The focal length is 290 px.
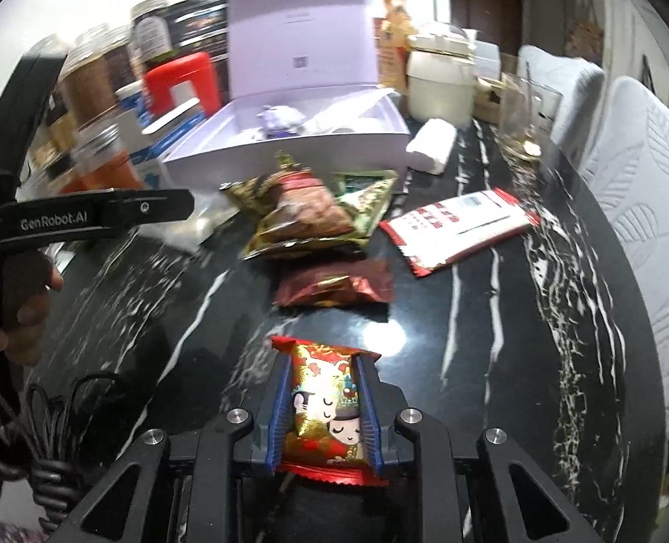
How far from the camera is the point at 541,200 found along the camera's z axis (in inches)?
9.34

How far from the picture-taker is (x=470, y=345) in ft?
0.471

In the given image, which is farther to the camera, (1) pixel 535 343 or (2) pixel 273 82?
(2) pixel 273 82

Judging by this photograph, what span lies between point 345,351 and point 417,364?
0.047 metres

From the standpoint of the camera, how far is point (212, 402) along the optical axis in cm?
13.0

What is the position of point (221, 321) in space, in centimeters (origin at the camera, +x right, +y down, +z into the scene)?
(-7.1, 3.1, 16.6)

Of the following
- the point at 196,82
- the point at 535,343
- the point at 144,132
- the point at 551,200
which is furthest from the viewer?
the point at 196,82

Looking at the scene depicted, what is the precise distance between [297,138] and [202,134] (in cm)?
15.9

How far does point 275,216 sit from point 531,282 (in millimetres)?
181

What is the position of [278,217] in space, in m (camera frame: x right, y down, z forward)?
(-0.033, -0.032, 0.166)

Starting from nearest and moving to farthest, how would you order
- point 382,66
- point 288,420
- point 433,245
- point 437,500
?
point 437,500
point 288,420
point 433,245
point 382,66

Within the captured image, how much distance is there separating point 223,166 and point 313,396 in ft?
0.683

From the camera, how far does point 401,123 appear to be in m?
0.227

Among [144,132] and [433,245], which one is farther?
[144,132]

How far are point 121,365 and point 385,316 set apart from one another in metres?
0.177

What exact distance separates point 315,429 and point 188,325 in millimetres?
117

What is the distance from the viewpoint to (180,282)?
0.192m

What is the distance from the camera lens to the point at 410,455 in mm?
62

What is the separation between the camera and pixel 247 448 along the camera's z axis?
63 millimetres

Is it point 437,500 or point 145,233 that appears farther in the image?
point 145,233

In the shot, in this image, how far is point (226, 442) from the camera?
0.060 meters

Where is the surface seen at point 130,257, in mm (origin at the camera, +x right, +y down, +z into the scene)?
(-192, -16, 220)

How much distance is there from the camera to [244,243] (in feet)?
0.704
